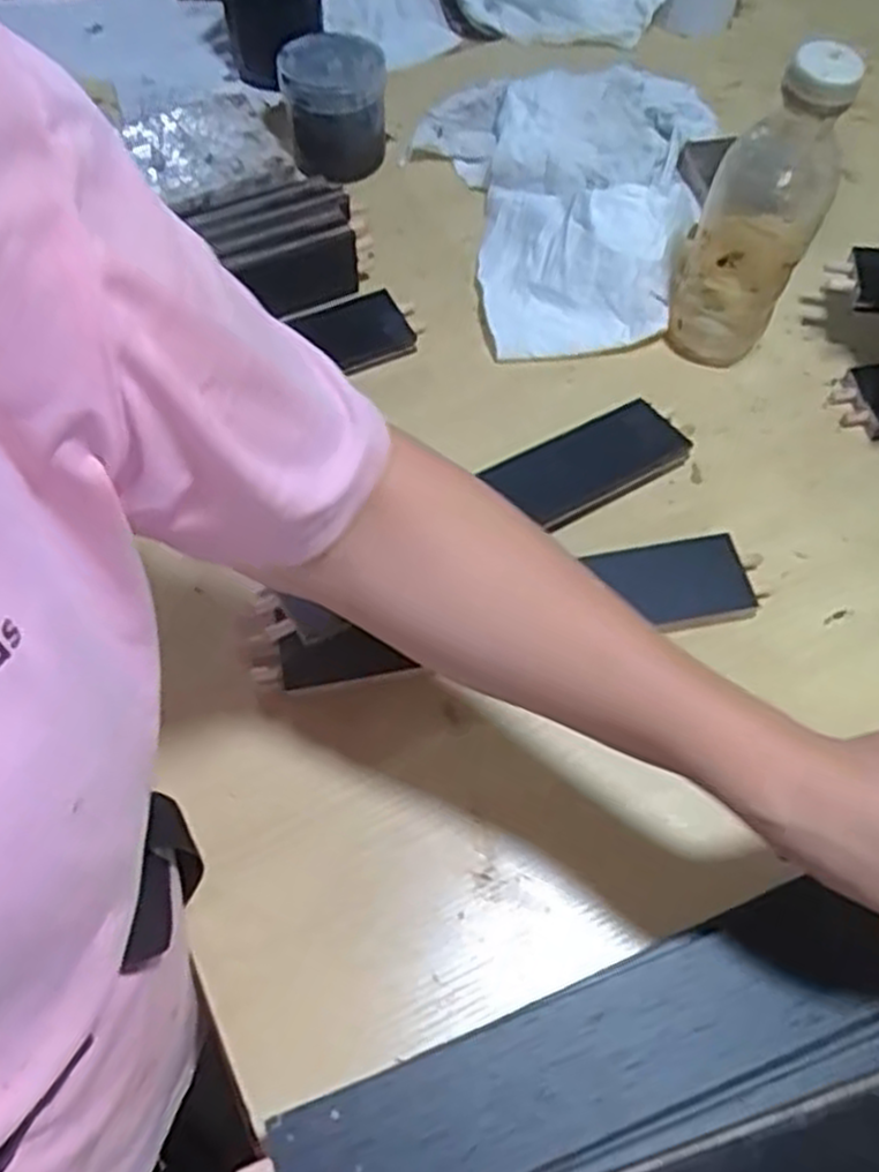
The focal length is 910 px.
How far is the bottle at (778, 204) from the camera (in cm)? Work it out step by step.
Edges: (845, 44), (688, 361)
Real span ≈ 22.2 cm
Apparent span = √((845 - 688)² + (361 - 44)²) = 354 px
Depth = focal length × real span / apparent span = 910 × 22.2 / 354 = 57.1 cm
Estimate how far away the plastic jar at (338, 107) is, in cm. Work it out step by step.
Edges: (333, 32), (333, 182)
Real span ≈ 11.9 cm
Apparent span = 182 - 32 = 150 px
Depth = focal length × real span / apparent span = 910 × 11.9 / 150 = 72.2 cm
